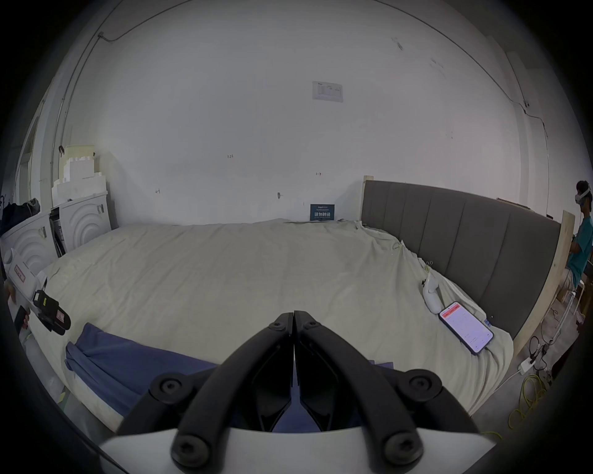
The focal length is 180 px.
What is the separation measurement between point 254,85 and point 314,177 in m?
0.82

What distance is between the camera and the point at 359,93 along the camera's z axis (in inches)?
38.07

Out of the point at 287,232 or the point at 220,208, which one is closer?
the point at 287,232

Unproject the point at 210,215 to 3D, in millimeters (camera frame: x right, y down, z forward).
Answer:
(-629, -163, 1179)

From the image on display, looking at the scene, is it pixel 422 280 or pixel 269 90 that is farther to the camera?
pixel 269 90

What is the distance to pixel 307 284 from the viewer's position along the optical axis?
48.5 cm

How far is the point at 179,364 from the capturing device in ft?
0.70

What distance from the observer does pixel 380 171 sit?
1179mm

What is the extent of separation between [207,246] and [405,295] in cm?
77.1

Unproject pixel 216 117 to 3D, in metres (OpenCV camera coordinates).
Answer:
(-0.562, -0.844, 0.959)

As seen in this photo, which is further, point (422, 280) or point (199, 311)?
point (422, 280)

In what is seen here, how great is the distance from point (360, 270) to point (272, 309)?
30.4 centimetres

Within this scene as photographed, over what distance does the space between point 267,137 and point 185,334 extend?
116.4cm

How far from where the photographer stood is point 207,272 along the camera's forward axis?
52.2cm

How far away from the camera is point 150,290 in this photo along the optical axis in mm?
391

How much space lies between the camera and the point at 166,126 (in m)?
0.92

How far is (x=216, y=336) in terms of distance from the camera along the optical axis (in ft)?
0.99

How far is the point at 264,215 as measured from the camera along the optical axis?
1.22 metres

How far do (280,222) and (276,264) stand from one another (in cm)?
58.6

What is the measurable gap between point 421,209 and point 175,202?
152.1 cm

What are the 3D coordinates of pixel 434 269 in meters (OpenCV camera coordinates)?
(0.478, 0.112, 0.485)

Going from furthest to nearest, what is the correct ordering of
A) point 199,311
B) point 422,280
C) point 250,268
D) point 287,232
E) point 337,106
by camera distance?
point 337,106 > point 287,232 > point 250,268 > point 422,280 > point 199,311

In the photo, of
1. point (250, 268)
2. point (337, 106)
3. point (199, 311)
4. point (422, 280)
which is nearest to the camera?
point (199, 311)
